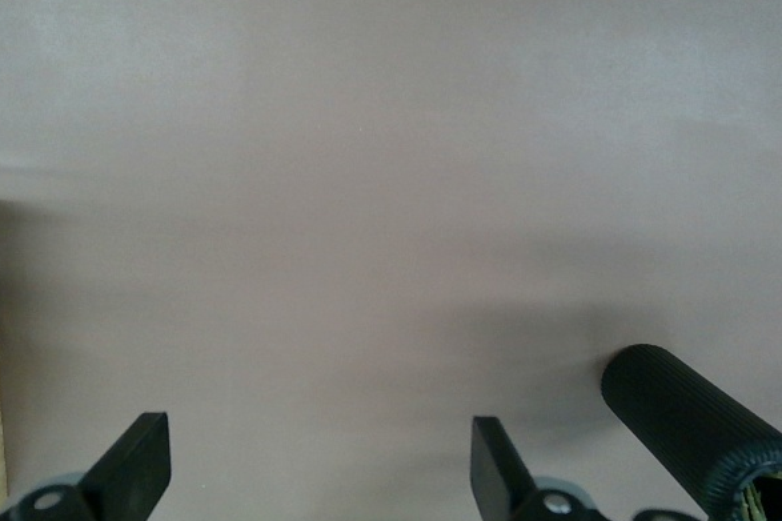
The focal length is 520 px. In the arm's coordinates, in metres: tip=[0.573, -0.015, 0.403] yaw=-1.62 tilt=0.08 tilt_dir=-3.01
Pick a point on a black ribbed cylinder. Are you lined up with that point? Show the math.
Black ribbed cylinder: at (712, 443)
Spot straight below the gripper: (339, 221)
Error right in the picture ~ 0.321 m
Error up in the picture ~ -0.173 m
Picture right, in the arm's axes = (cos(yaw), sin(yaw)) = (cos(-1.62), sin(-1.62)) = (-0.049, -0.999)
Picture up, in the arm's axes = (-sin(yaw), cos(yaw)) = (0.999, -0.049)
Move = error right * picture right + error up * picture up = 0.321 * (-0.049, -0.999) + (-0.173) * (0.999, -0.049) = (-0.189, -0.312) m
New position = tip + move = (0.573, -0.015) + (-0.189, -0.312) = (0.384, -0.327) m
Length of the move = sqrt((-0.189)**2 + (-0.312)**2) = 0.365 m
Lined up (within 0.02 m)? 0.365 >= 0.02, so no
